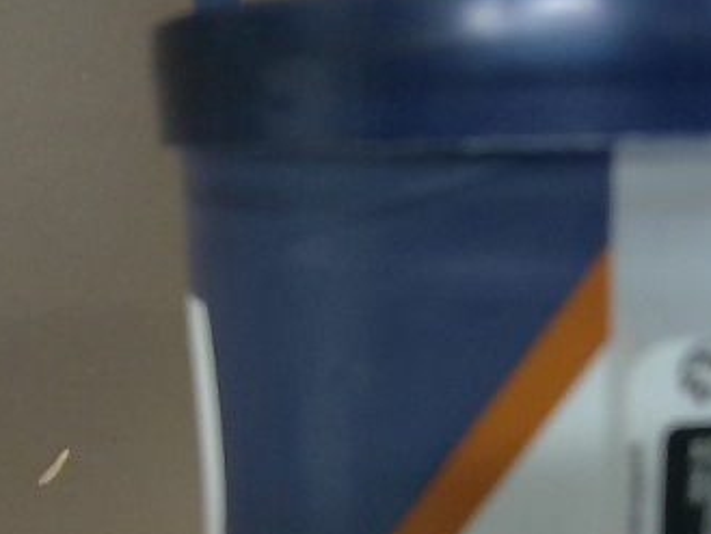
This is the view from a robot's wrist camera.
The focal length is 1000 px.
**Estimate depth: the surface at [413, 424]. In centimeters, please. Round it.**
Looks like 9 centimetres.

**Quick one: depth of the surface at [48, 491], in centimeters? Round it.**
Approximately 22 centimetres.

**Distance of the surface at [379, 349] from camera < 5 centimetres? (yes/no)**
No.

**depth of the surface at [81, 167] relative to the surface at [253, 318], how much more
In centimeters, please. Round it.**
12 centimetres, approximately.

